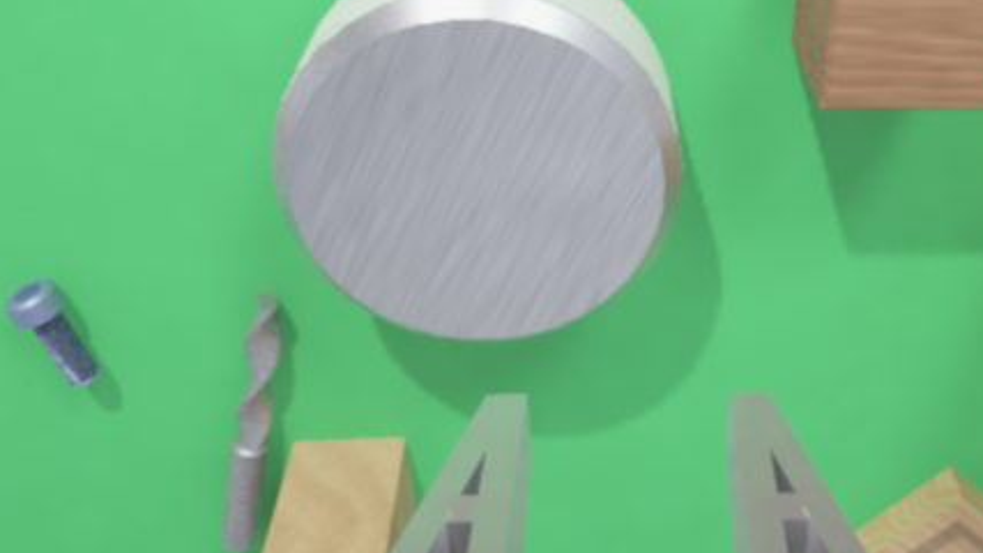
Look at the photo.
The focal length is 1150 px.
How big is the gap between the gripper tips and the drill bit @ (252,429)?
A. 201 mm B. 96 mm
A

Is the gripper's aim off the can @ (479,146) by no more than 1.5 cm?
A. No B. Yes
A

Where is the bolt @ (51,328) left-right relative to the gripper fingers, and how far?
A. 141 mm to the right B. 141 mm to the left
B

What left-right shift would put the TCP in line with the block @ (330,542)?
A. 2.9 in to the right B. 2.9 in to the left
B

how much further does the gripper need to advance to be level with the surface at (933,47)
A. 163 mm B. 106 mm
B

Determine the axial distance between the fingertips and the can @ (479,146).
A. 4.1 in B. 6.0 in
A

